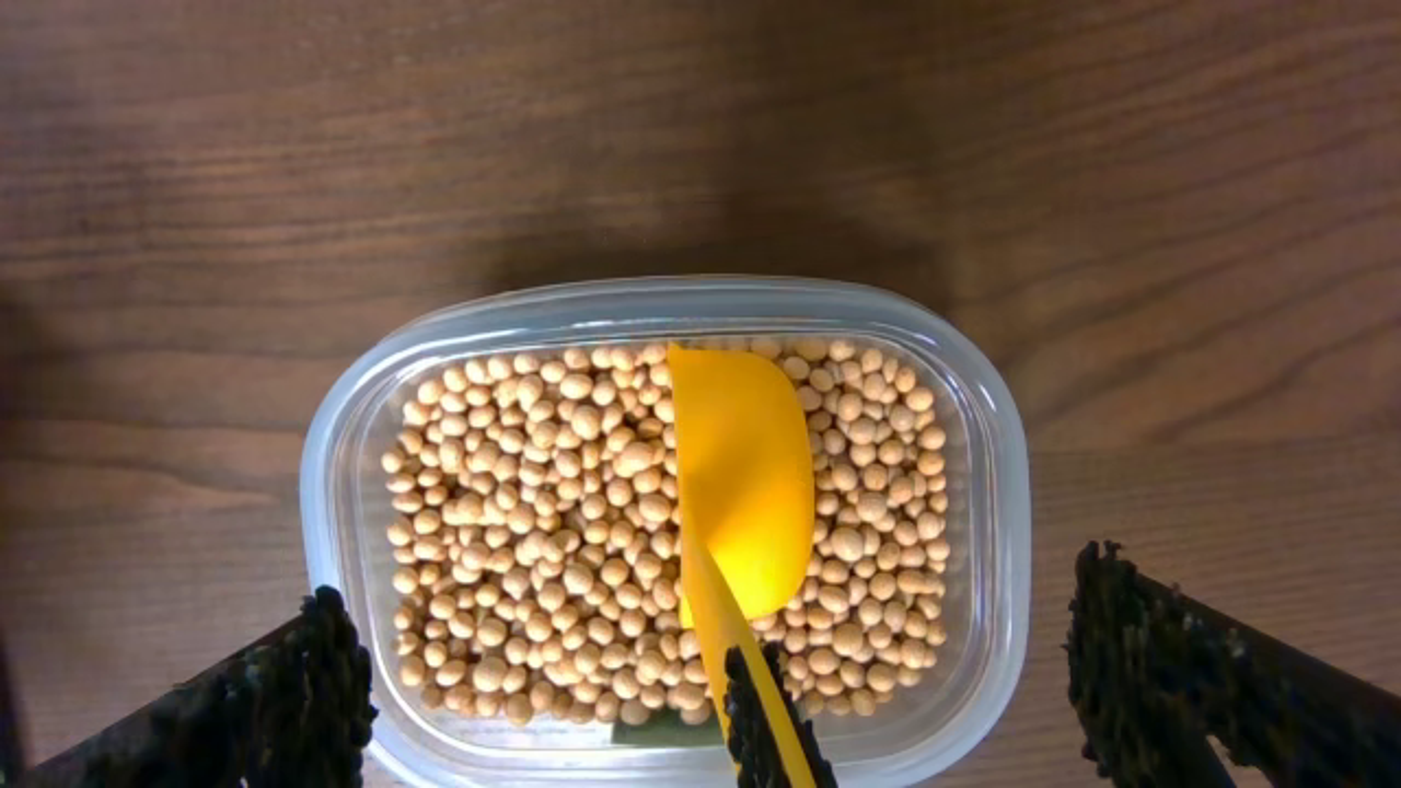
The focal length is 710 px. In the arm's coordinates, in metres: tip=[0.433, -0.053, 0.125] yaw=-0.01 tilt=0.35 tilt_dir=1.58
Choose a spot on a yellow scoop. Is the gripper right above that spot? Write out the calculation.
Yellow scoop: at (740, 425)
Going straight down, the gripper lands at: (696, 548)
Gap right in the image ~ 0.009 m
Gap up in the image ~ 0.023 m
Image right, in the arm's axes = (cos(yaw), sin(yaw)) = (cos(-0.01), sin(-0.01)) = (1.000, -0.010)
Image up, in the arm's axes = (-sin(yaw), cos(yaw)) = (0.010, 1.000)
Move = gap right * image right + gap up * image up = 0.009 * (1.000, -0.010) + 0.023 * (0.010, 1.000) = (0.009, 0.023) m
Goal = tip + move = (0.433, -0.053) + (0.009, 0.023) = (0.442, -0.030) m
Distance to move = sqrt(0.009**2 + 0.023**2) = 0.025 m
Lined up (within 0.02 m)? 0.025 >= 0.02, so no
